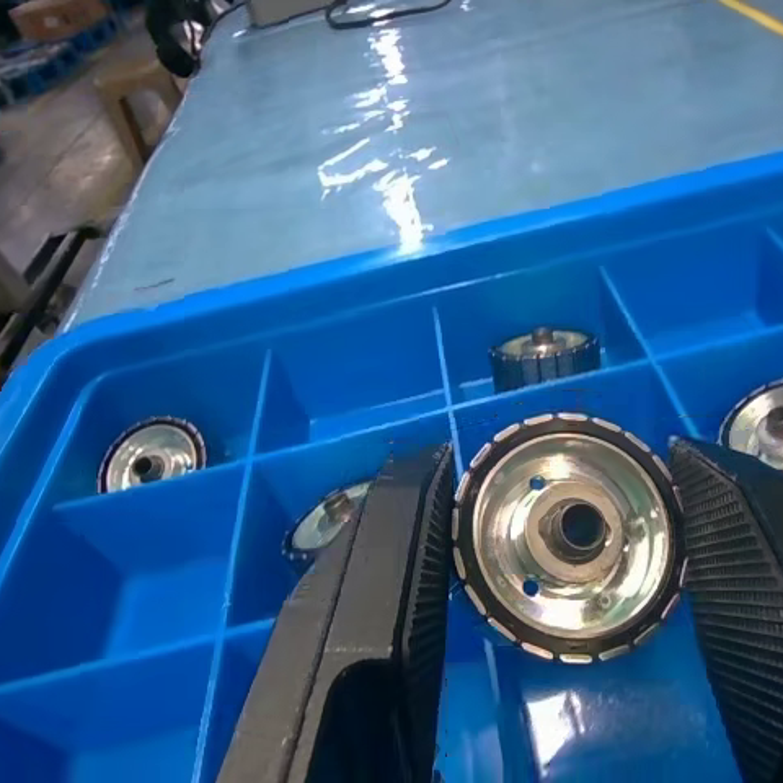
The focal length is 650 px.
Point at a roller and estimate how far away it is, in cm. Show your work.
Pixel: (573, 544)
Opposite edges: (560, 415), (573, 662)
Span in pixels = √((573 - 560)² + (662 - 415)²) = 247 px
Actual span ≈ 3.7 cm
Depth = focal length · actual span / span in pixels = 650 · 3.7 / 247 = 9.7 cm
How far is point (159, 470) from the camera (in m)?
0.18
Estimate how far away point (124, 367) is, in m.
0.18
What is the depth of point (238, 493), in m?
0.17
